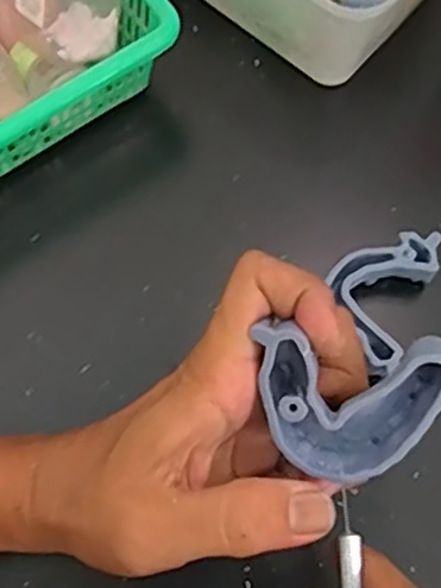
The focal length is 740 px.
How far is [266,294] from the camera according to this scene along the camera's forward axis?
26.5 centimetres

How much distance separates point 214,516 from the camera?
0.23 metres

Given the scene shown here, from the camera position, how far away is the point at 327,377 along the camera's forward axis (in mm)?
282

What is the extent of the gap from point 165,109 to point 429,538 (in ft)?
0.85

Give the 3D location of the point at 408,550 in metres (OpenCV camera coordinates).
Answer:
(0.087, 0.119, 0.331)

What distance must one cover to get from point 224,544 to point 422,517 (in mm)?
142

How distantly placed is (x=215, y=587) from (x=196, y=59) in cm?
27.5

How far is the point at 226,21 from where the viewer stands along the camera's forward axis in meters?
0.42

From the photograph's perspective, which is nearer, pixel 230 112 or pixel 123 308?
pixel 123 308

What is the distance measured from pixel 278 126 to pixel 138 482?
24.4cm

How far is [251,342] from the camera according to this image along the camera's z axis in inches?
10.33

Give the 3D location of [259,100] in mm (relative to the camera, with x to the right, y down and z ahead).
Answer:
(22, -107, 423)

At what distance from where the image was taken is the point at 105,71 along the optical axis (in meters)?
0.35

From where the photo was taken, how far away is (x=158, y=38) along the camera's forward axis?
14.07 inches

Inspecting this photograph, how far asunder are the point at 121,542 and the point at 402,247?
7.83 inches

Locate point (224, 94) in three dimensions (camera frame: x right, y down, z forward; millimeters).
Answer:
(2, -109, 419)

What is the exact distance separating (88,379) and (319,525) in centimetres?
15.5

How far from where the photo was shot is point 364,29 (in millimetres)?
367

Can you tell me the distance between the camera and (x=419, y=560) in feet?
1.08
